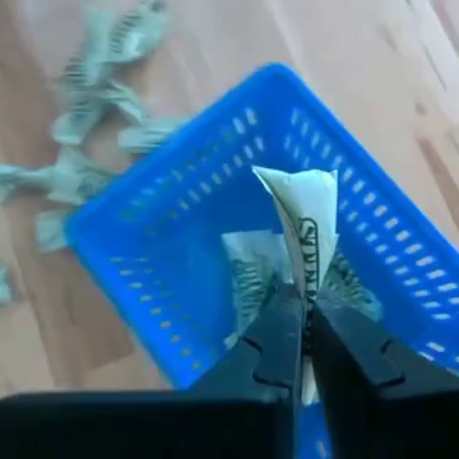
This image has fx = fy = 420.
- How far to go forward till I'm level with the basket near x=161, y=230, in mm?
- Approximately 95 millimetres
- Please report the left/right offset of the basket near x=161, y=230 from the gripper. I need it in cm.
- Left 6.4 centimetres
